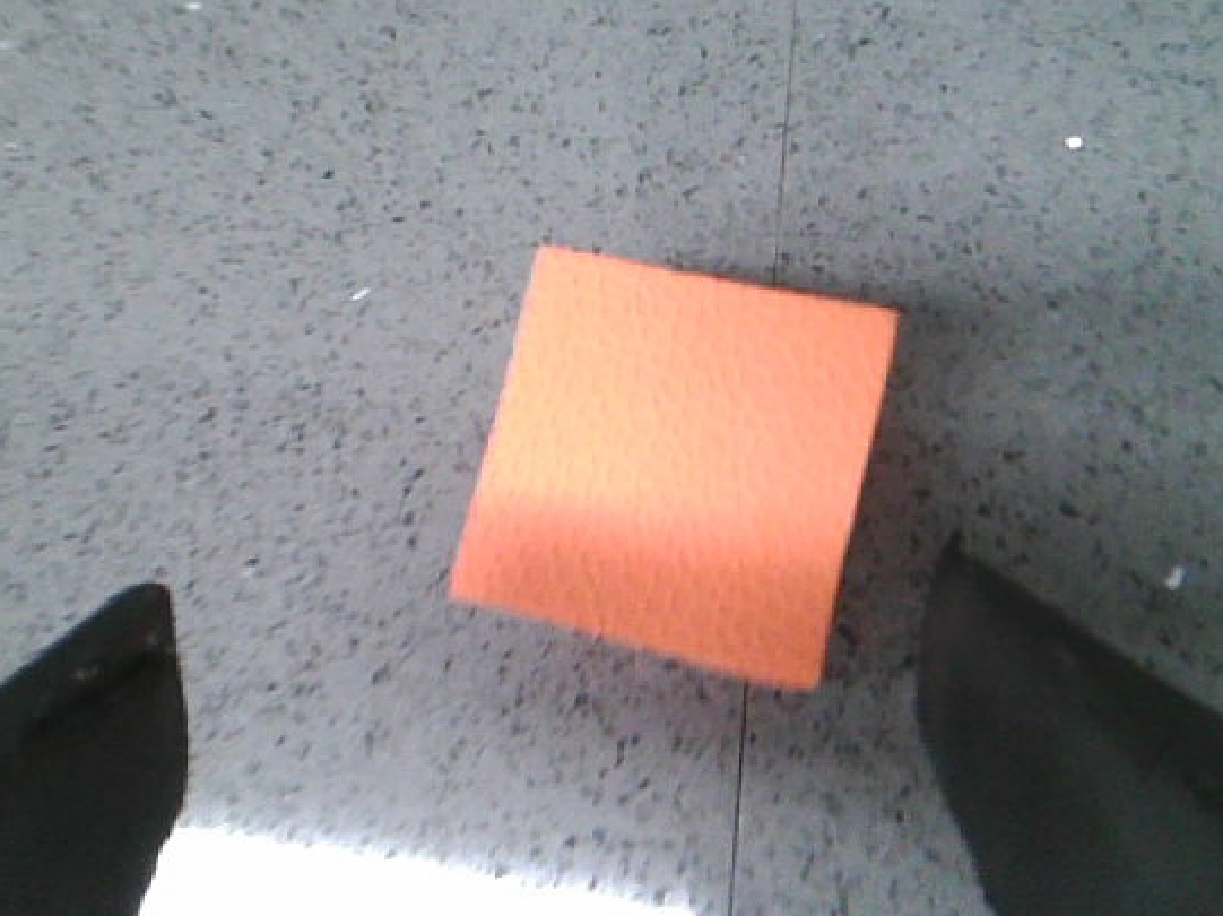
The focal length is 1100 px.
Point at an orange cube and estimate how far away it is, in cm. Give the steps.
Pixel: (665, 498)
Endpoints: (632, 642), (713, 278)
Apparent span = sqrt((713 - 632)**2 + (642 - 278)**2) = 373 px
Physical span ~ 5.8 cm
Distance = focal length * physical span / apparent span = 1100 * 5.8 / 373 = 17.1 cm
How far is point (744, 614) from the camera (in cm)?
16.1
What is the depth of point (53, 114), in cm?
28.1
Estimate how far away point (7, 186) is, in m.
0.28
